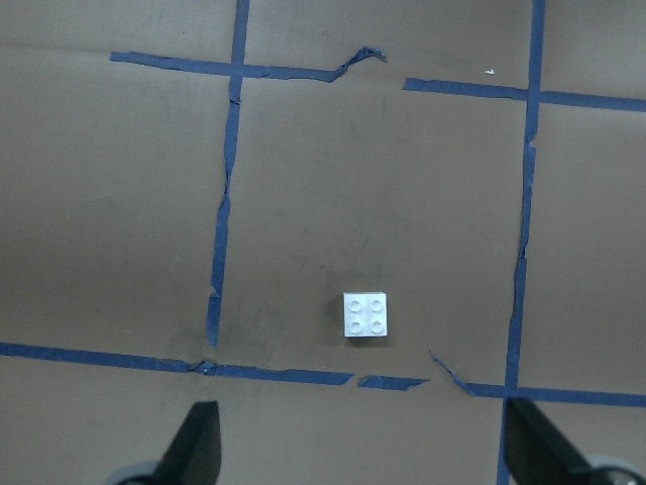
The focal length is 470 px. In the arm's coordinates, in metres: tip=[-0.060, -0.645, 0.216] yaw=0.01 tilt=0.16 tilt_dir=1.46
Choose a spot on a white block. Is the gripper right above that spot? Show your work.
White block: pixel (364, 308)
Going straight down, the gripper lands at: (337, 333)
Error right in the image ≈ 0.021 m
Error up in the image ≈ 0.020 m
Image right, in the arm's axes = (cos(yaw), sin(yaw)) = (cos(0.01), sin(0.01)) = (1.000, 0.010)
Image up, in the arm's axes = (-sin(yaw), cos(yaw)) = (-0.010, 1.000)
Move = error right × image right + error up × image up = 0.021 × (1.000, 0.010) + 0.020 × (-0.010, 1.000) = (0.021, 0.020) m
Goal = tip + move = (-0.060, -0.645) + (0.021, 0.020) = (-0.039, -0.625) m
Distance to move = √(0.021² + 0.020²) = 0.029 m
Lined up (within 0.02 m)? 0.029 ≥ 0.02, so no
